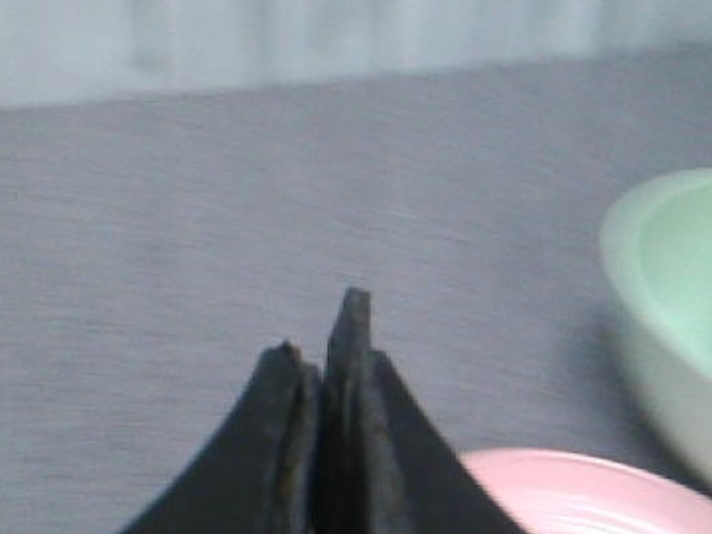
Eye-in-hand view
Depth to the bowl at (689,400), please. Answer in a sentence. Along the camera's viewing axis, the bowl at (689,400) is 0.390 meters out.
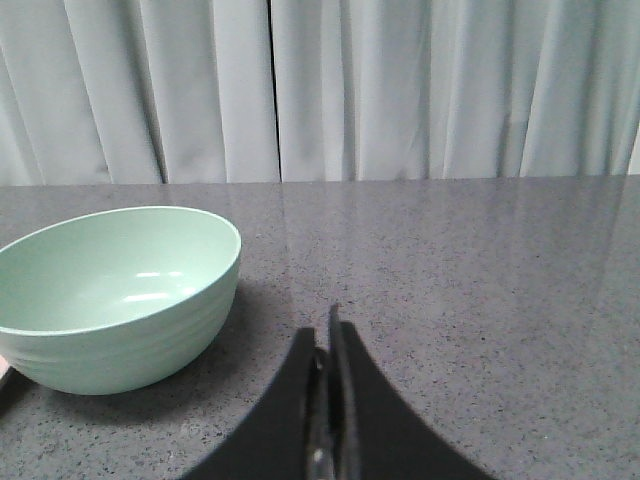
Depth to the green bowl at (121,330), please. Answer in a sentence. Along the camera's viewing axis, the green bowl at (121,330) is 0.305 meters out.
